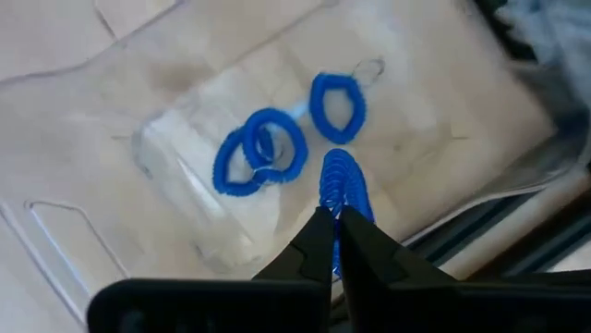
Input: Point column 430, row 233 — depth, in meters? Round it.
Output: 0.25m.
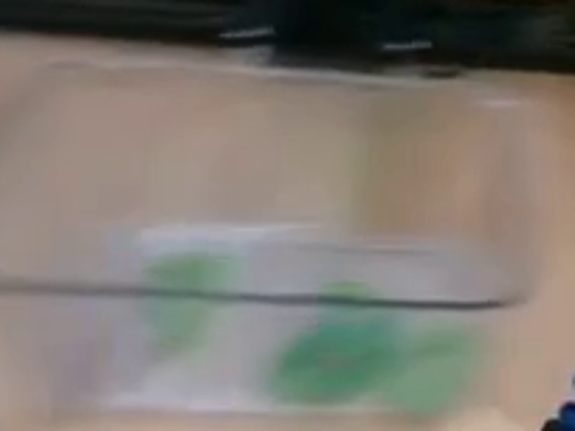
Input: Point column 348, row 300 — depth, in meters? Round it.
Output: 0.51m.
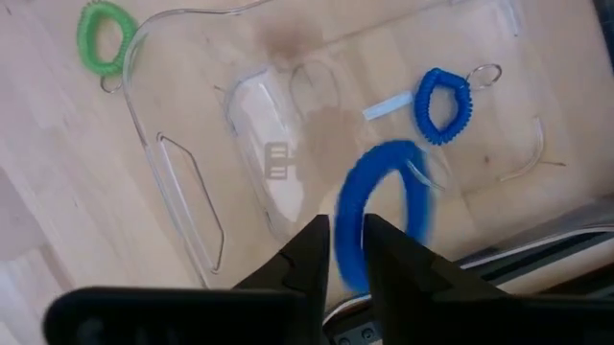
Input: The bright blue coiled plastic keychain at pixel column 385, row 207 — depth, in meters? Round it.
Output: 0.25m.
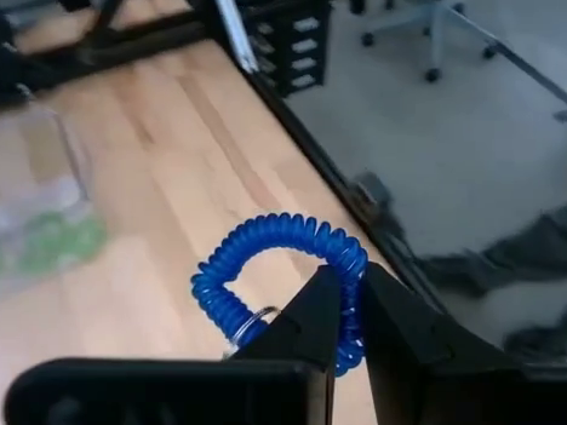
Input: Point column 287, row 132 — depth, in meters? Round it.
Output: 0.58m.
